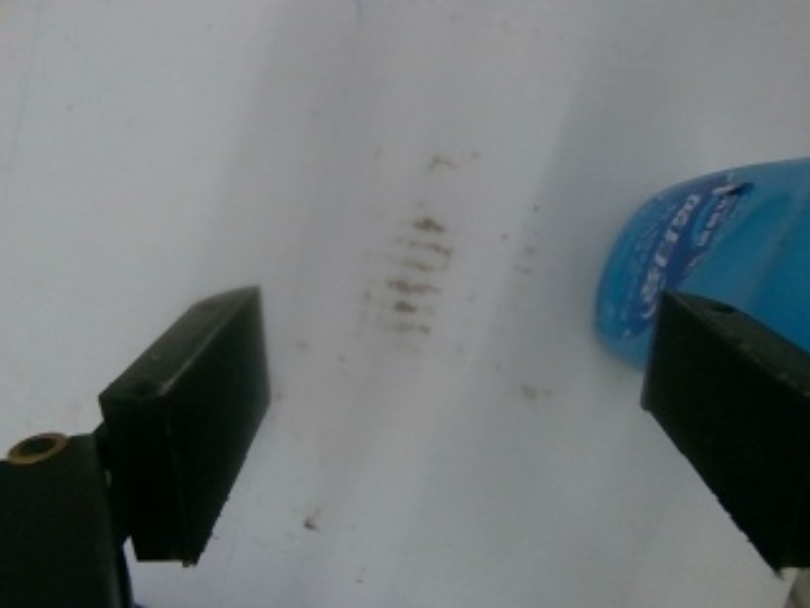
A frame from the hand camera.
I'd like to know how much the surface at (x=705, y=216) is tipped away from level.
87 degrees
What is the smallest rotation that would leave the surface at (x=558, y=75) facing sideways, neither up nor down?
90 degrees
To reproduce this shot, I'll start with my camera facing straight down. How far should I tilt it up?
7 degrees
